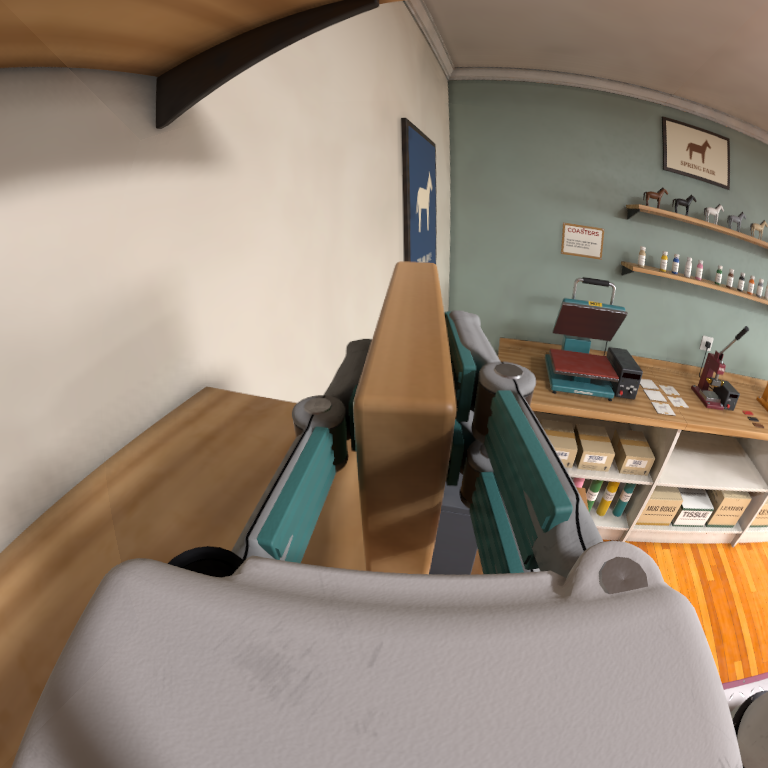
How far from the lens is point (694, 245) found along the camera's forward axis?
4.280 ft

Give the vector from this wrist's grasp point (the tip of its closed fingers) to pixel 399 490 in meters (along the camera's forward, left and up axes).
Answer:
(-0.036, 0.005, -0.029)

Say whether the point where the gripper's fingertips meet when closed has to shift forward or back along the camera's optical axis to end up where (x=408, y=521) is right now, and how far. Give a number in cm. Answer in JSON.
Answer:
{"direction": "back", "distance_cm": 2.9}

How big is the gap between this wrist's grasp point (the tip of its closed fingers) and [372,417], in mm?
51

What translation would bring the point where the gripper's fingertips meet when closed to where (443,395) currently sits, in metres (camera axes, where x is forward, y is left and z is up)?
(-0.049, -0.004, -0.003)

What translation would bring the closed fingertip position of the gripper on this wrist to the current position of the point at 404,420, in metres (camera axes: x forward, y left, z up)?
(-0.049, 0.005, -0.009)

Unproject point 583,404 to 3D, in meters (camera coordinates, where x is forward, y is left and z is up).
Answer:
(1.355, -0.837, -0.086)

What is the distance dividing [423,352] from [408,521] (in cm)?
4.9

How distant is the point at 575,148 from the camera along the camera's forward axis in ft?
4.39

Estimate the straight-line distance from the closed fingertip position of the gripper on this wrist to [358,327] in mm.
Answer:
632

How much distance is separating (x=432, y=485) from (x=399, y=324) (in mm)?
53

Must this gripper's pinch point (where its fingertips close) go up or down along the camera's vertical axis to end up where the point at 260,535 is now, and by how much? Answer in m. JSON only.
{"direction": "down", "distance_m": 0.029}

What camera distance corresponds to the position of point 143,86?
7.31 inches

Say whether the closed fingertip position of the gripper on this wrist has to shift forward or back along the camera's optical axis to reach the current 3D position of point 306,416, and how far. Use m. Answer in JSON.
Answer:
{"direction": "back", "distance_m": 0.037}

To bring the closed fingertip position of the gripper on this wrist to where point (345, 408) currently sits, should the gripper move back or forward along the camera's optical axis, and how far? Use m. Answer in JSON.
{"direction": "back", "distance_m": 0.021}

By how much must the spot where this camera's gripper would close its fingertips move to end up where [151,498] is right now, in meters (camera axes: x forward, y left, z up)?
(0.074, 0.169, -0.079)

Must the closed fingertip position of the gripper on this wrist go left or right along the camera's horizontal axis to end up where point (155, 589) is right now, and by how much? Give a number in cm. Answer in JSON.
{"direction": "left", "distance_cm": 3.7}

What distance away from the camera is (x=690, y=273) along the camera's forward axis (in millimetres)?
1279

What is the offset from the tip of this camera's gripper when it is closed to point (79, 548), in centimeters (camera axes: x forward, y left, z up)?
(2.5, 20.4, -10.5)
